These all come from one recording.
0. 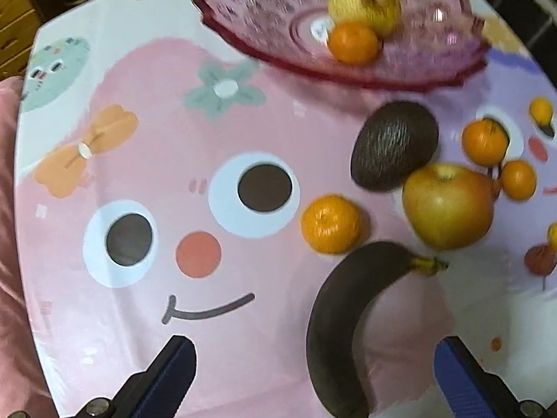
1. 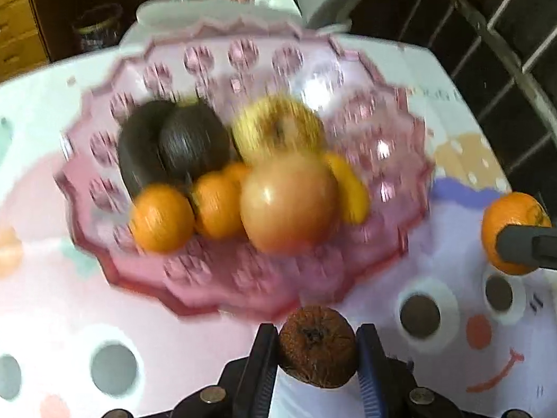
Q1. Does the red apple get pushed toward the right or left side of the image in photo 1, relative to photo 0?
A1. left

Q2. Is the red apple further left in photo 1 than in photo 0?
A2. yes

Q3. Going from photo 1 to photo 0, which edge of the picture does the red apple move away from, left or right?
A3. left

